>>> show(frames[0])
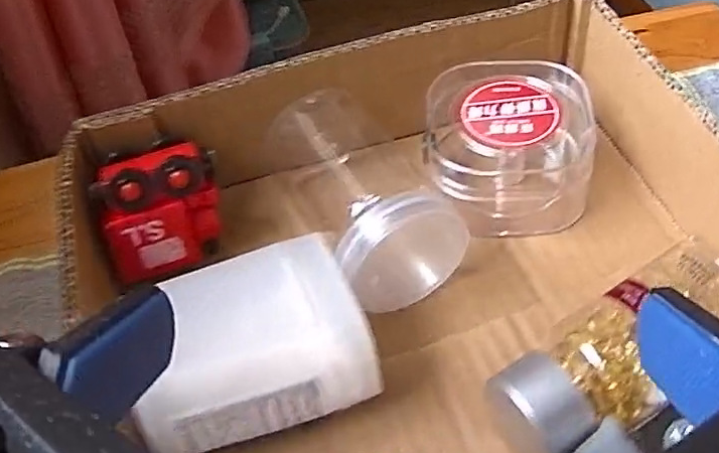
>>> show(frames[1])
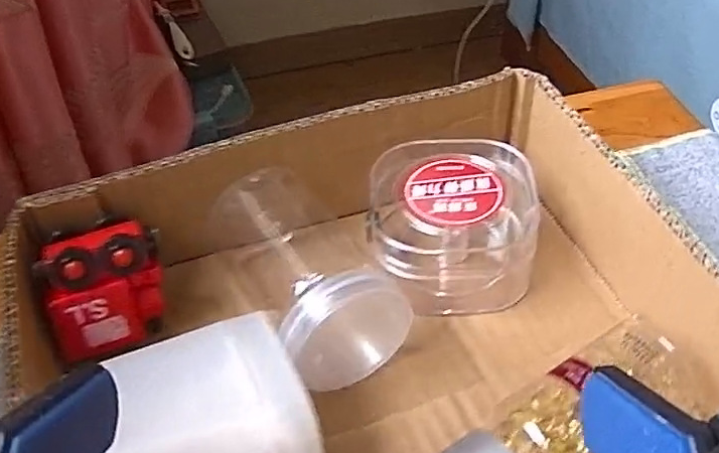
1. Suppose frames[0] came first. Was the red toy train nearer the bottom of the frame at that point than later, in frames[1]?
no
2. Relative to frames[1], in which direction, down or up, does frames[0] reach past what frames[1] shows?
down
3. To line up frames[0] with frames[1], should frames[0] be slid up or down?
down
